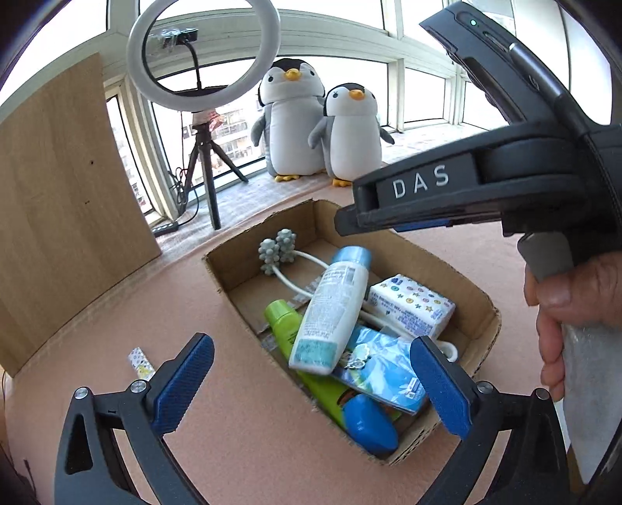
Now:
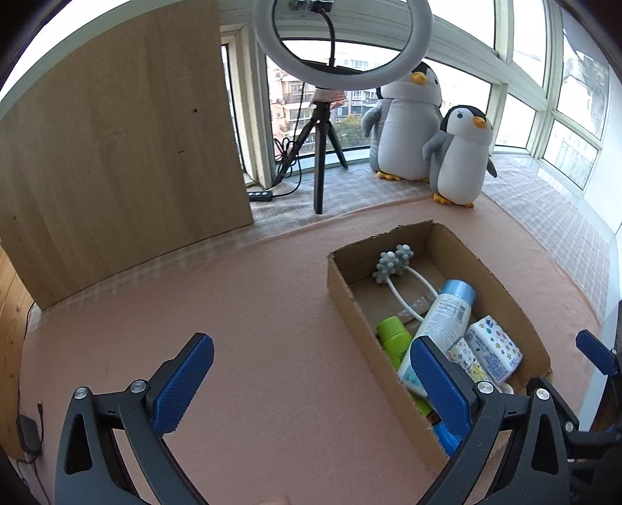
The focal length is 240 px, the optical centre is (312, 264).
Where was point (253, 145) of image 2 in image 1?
[153, 182]
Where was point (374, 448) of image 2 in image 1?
[293, 446]
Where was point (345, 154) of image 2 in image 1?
[242, 169]
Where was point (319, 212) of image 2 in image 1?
[217, 227]
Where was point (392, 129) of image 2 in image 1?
[277, 130]
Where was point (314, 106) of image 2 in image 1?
[195, 131]
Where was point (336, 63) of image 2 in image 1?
[205, 85]
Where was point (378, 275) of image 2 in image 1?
[265, 267]
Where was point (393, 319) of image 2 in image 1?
[276, 302]
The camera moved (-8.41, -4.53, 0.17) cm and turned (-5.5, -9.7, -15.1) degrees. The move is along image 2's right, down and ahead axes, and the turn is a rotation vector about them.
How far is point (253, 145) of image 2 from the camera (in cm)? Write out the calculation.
Match in image 1: (153, 182)
Lens distortion: too large to triangulate
Depth by eye ≈ 41.2 cm
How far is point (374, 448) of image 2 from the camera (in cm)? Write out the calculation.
Match in image 1: (293, 446)
Lens distortion: too large to triangulate
Depth by eye ≈ 17.1 cm
